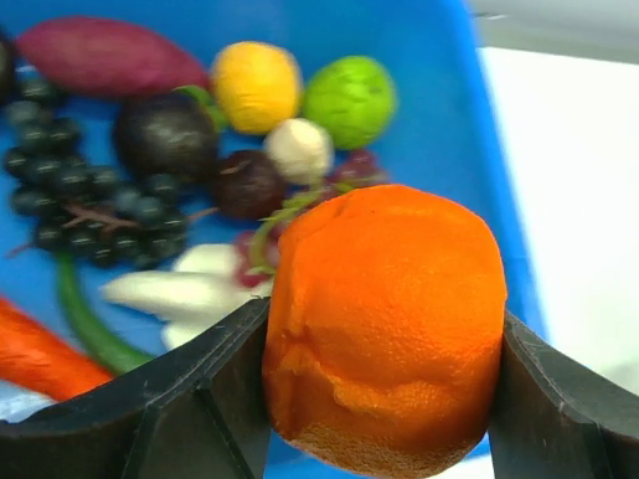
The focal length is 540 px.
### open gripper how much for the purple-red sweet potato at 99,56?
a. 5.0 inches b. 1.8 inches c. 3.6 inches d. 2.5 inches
b.

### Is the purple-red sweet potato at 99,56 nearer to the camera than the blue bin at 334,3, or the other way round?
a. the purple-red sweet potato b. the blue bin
a.

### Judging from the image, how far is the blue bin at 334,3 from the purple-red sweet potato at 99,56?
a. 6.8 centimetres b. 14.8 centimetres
b.

